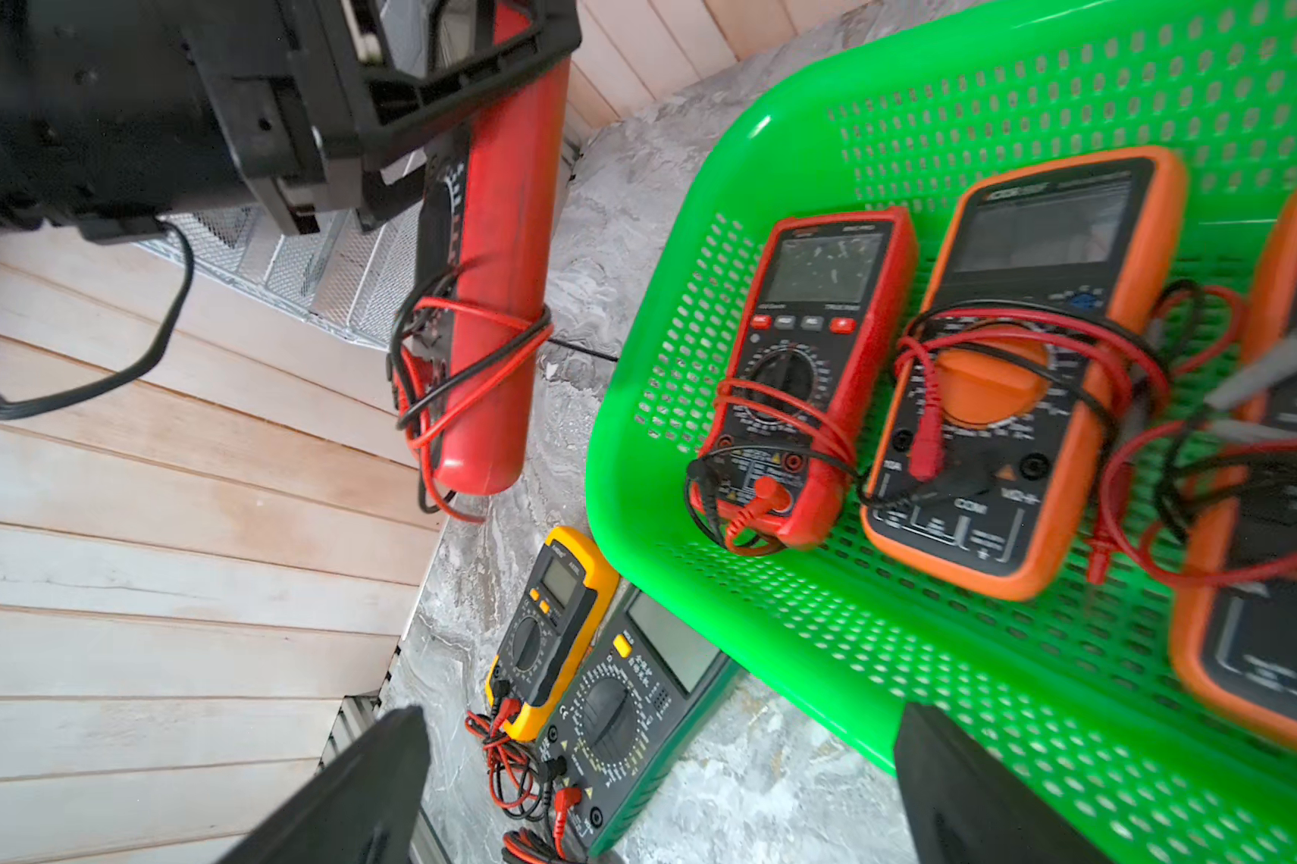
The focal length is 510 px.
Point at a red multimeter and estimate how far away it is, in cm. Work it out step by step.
Location: (839, 263)
Edges: (732, 353), (870, 395)
Size in pixels = sqrt((870 - 732)^2 + (395 - 353)^2) = 144 px
True size ≈ 7.7 cm
Depth = focal length * true size / size in pixels = 510 * 7.7 / 144 = 27.3 cm
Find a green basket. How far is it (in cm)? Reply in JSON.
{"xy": [1268, 86], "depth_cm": 17.4}
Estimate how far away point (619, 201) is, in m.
0.563
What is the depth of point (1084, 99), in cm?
20.5
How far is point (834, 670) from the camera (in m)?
0.176
